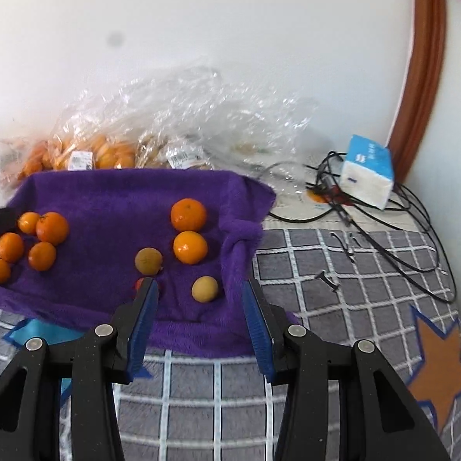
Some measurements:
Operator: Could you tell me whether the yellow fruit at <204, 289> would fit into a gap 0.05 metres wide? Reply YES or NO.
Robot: YES.
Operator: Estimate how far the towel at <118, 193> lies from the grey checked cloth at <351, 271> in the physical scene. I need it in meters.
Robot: 0.32 metres.
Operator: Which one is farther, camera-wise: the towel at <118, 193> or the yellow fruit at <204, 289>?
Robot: The towel.
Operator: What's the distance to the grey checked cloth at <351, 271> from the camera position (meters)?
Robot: 0.23 metres.
